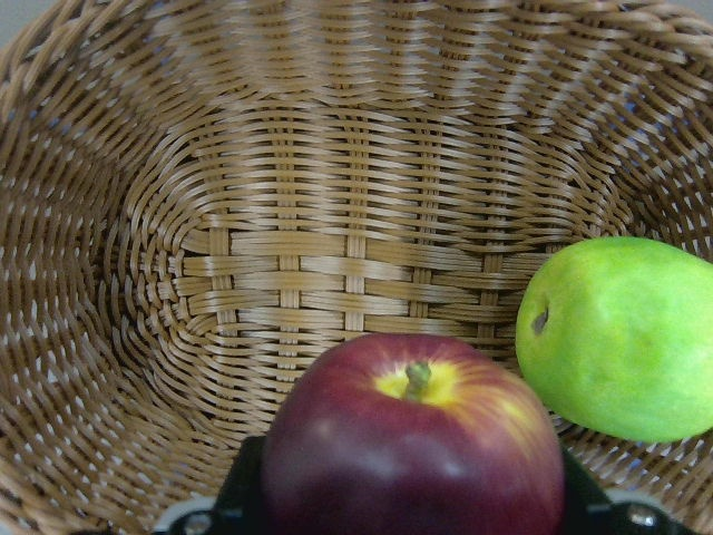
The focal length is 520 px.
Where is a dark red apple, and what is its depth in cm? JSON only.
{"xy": [412, 447], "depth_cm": 12.8}
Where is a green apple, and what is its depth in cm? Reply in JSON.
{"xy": [618, 336], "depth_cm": 17.9}
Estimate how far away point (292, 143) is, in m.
0.238
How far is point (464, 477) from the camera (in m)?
0.125
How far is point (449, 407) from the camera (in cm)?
13.6
